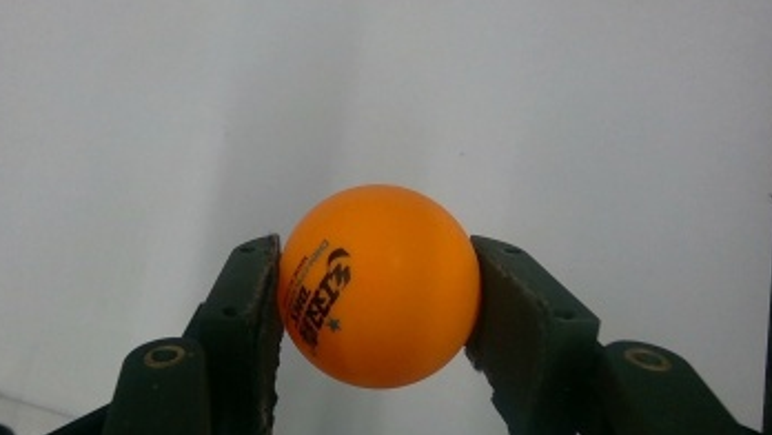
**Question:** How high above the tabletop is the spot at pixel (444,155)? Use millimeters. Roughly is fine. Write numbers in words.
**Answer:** zero millimetres

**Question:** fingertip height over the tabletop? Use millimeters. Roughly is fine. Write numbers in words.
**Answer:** one hundred twenty-six millimetres

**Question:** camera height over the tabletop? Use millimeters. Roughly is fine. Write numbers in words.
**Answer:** two hundred thirty-nine millimetres

